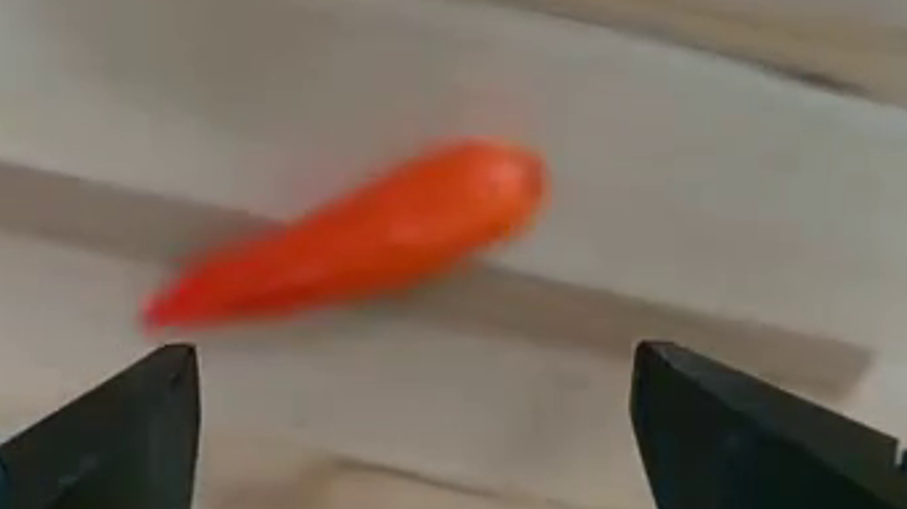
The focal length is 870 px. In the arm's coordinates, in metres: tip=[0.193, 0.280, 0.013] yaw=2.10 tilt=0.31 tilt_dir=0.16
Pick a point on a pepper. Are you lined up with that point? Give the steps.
Pepper: pixel (348, 237)
Going straight down, the gripper lands at: (439, 291)
Gap right in the picture ≈ -0.012 m
Gap up in the picture ≈ 0.013 m
Picture right, in the arm's axes = (cos(yaw), sin(yaw)) = (cos(2.10), sin(2.10)) = (-0.505, 0.863)
Picture up, in the arm's axes = (-sin(yaw), cos(yaw)) = (-0.863, -0.505)
Move = gap right * picture right + gap up * picture up = -0.012 * (-0.505, 0.863) + 0.013 * (-0.863, -0.505) = (-0.005, -0.017) m
Target = tip + move = (0.193, 0.280) + (-0.005, -0.017) = (0.188, 0.263) m
Length of the move = sqrt((-0.005)^2 + (-0.017)^2) = 0.018 m
Lined up (within 0.02 m)? 0.018 < 0.02, so yes
